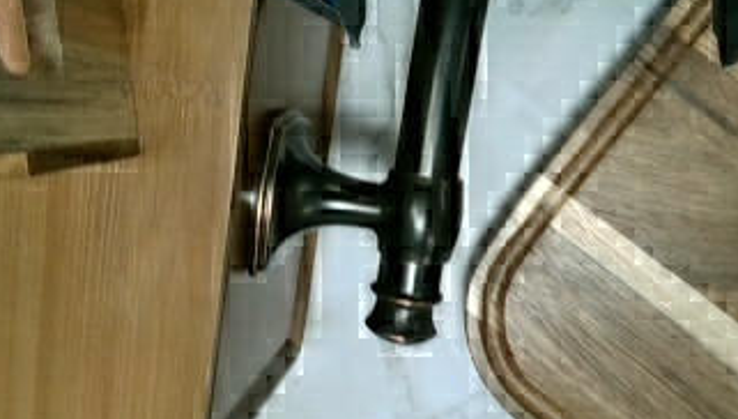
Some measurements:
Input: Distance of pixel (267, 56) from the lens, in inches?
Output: About 7.7 in
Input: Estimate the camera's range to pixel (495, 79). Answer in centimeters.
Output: About 29.0 cm
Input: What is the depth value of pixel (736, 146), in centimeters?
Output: About 26.7 cm
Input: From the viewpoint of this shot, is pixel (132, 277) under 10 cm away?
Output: No
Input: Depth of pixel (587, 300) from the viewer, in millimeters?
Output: About 287 mm
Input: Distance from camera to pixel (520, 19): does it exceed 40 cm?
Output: No
